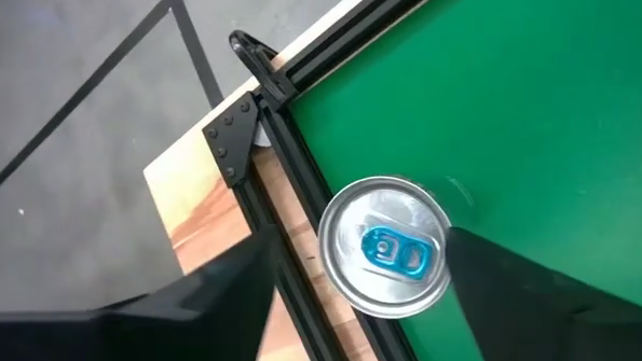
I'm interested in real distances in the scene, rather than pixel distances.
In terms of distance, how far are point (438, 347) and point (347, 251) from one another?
16.7cm

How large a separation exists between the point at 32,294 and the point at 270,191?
2450mm

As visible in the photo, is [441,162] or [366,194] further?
[441,162]

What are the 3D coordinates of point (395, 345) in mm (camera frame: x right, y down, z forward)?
(53, 116, 244)

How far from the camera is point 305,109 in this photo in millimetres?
290

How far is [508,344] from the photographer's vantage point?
0.072 meters

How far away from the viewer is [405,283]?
12.1cm

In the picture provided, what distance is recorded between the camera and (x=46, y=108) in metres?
1.913

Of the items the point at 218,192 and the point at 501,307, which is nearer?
the point at 501,307

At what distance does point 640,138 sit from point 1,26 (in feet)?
9.553

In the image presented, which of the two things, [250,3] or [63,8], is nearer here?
[250,3]

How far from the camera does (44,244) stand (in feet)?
6.436

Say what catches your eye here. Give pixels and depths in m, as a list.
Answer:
- black frame rail (285, 101): 0.273 m
- slim silver-and-blue can (385, 247): 0.124 m

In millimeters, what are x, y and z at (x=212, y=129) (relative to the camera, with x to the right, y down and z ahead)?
(-93, -44, 302)

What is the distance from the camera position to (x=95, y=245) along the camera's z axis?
1761 mm

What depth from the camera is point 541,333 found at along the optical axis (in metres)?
0.062

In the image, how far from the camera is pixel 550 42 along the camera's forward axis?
21.2cm

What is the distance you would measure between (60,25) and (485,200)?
7.569ft
